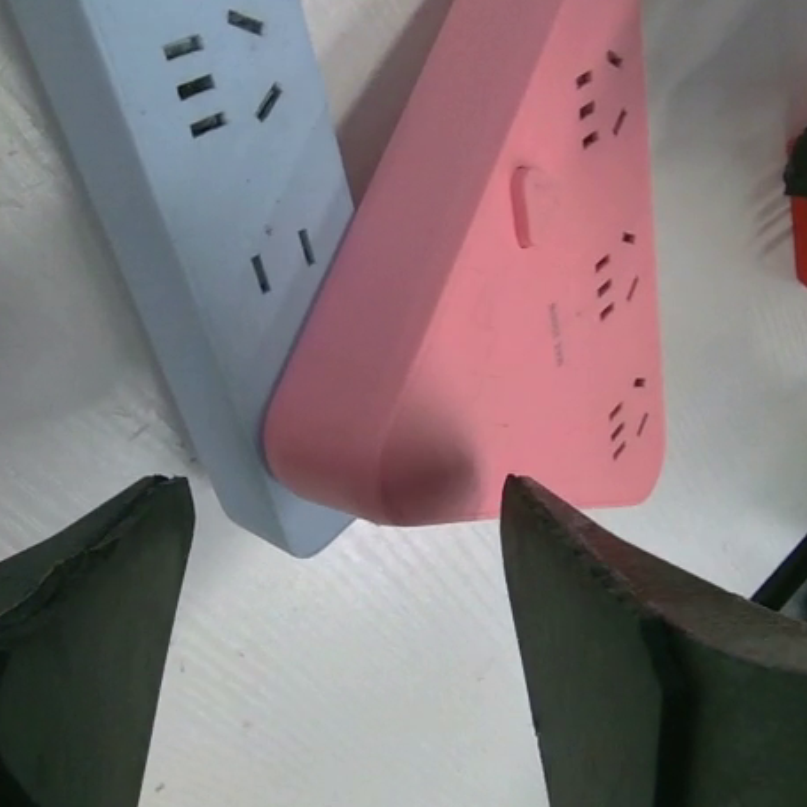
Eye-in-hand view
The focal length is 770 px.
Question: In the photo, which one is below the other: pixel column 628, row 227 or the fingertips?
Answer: The fingertips.

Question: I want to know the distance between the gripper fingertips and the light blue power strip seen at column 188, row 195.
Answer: Around 0.062 meters.

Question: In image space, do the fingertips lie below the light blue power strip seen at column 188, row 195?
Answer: Yes.

